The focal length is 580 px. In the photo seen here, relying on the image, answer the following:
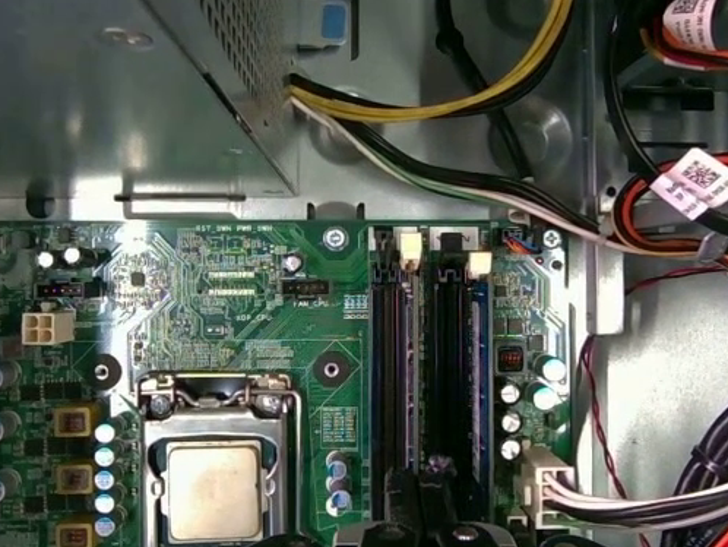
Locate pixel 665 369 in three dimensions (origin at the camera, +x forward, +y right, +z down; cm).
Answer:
(21.3, 11.3, 3.6)

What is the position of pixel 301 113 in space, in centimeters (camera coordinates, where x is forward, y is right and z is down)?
(20.4, -2.2, -5.6)

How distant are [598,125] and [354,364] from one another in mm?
120

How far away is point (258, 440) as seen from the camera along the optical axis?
18.9 cm

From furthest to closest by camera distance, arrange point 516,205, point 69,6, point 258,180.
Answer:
point 516,205, point 258,180, point 69,6

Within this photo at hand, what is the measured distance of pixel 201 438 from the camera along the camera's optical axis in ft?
0.619

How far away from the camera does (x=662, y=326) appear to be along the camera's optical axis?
0.213 metres

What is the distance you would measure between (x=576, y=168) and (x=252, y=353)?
0.131m

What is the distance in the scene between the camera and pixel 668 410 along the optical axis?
0.213 metres

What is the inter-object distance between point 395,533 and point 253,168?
0.304 feet

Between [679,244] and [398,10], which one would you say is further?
[398,10]

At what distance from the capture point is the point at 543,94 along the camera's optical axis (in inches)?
8.13

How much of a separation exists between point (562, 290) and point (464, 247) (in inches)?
1.48

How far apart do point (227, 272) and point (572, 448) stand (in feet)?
0.427

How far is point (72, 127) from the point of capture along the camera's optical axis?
10.6cm

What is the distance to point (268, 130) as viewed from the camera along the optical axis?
0.135 meters

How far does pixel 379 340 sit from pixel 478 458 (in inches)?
1.90

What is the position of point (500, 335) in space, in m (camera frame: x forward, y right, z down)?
(0.194, 0.046, 0.021)

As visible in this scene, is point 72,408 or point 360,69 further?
point 360,69

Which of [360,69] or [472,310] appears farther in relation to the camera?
[360,69]

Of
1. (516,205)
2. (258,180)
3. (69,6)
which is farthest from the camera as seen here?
(516,205)

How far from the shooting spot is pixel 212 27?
0.270 ft

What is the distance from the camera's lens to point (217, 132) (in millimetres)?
110
